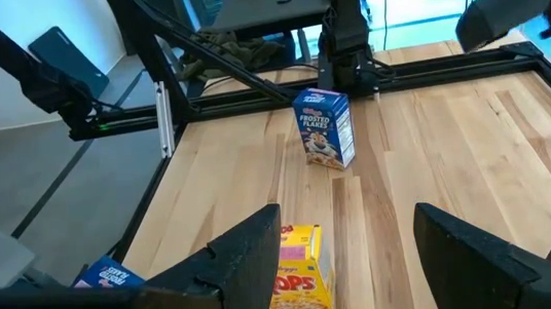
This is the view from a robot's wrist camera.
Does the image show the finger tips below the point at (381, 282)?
no

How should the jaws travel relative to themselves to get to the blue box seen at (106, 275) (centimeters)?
left 22.0, down 16.4 and forward 16.6

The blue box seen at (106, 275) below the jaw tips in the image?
yes

